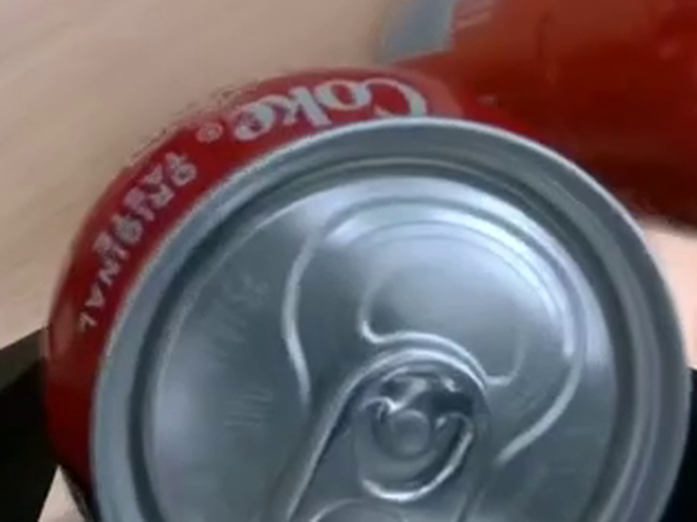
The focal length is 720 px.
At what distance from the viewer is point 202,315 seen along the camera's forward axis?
6.8 cm

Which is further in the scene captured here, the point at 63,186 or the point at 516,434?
the point at 63,186

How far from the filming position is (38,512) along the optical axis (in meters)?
0.090

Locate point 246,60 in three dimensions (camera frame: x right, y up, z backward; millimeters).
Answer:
(-25, 49, -172)

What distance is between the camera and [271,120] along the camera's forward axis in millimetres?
71

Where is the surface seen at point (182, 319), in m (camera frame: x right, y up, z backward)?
(-0.016, -0.006, -0.067)

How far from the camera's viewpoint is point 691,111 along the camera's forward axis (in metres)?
0.083

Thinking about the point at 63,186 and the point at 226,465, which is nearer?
the point at 226,465

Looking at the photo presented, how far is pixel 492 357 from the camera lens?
0.072 meters

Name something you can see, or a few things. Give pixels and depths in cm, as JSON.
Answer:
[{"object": "red Coke can", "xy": [379, 377], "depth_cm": 6.9}]

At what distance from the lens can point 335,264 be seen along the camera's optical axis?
68 millimetres

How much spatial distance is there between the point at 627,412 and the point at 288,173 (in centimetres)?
4.1

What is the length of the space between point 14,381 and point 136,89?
4.00 inches

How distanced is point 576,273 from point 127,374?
0.045 metres

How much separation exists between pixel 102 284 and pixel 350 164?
2.8 centimetres

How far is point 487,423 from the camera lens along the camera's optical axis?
72 mm

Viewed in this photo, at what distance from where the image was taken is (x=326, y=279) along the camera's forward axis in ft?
0.223

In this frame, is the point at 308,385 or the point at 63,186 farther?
the point at 63,186
